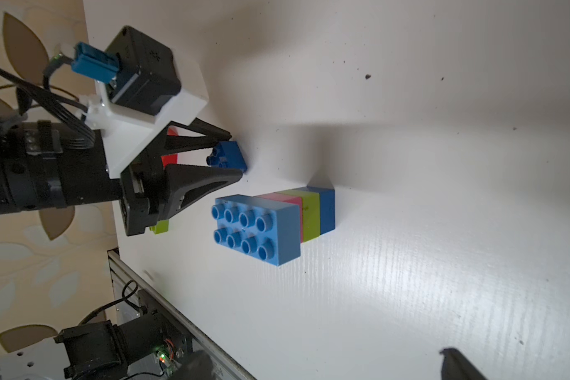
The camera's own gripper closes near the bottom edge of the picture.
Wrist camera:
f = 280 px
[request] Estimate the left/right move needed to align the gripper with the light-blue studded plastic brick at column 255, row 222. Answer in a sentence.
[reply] The lateral offset of the light-blue studded plastic brick at column 255, row 222 from the gripper fingertips is 1.6 inches left.
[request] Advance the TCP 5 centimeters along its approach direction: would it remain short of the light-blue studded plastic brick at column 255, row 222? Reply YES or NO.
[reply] YES.
